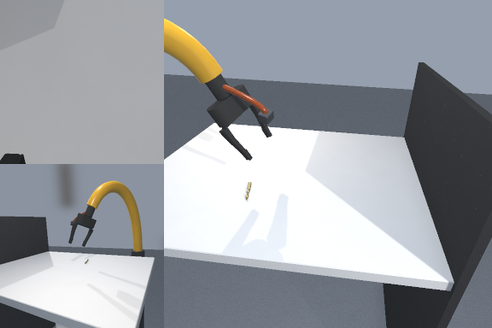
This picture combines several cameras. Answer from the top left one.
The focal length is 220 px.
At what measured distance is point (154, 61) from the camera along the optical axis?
20.9 cm

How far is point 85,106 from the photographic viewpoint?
0.816ft

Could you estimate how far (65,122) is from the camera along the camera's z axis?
10.35 inches

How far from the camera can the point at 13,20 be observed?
27.7 cm

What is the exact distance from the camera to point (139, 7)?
21.0cm

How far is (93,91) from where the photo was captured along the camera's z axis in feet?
0.79

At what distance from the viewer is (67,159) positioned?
0.879 ft

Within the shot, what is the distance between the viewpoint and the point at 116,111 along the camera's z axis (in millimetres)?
232
